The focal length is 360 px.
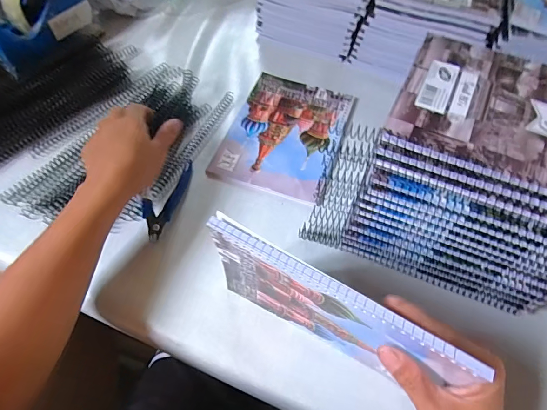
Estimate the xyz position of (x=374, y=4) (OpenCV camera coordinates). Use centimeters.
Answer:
(13.4, -26.8, 47.5)

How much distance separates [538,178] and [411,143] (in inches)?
3.55

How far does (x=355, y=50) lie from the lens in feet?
1.756

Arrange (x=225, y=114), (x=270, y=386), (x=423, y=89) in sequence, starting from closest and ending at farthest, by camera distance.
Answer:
(x=423, y=89), (x=270, y=386), (x=225, y=114)

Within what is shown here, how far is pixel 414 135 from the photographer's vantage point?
278mm

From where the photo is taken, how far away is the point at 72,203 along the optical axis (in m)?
0.328

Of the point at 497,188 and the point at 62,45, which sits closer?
the point at 497,188

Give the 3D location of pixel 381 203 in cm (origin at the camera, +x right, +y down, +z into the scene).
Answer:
(9.9, -0.1, 32.7)

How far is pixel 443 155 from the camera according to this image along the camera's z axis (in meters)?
0.268

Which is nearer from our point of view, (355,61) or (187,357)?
(187,357)

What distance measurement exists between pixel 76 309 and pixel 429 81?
1.224 ft

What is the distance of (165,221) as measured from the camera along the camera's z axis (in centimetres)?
40.4

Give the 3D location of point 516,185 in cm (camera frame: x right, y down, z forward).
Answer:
(17.5, -1.4, 25.7)

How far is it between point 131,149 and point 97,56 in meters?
0.288

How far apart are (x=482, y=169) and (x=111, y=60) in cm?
53.4

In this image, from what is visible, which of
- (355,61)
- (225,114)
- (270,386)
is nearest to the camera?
(270,386)

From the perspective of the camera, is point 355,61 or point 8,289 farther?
point 355,61

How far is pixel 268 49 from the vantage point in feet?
1.954

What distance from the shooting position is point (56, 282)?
300 mm

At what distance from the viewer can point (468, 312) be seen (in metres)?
0.377

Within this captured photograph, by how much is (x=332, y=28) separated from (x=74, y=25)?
0.394 m

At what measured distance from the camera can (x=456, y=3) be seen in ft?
1.501

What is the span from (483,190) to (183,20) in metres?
0.555
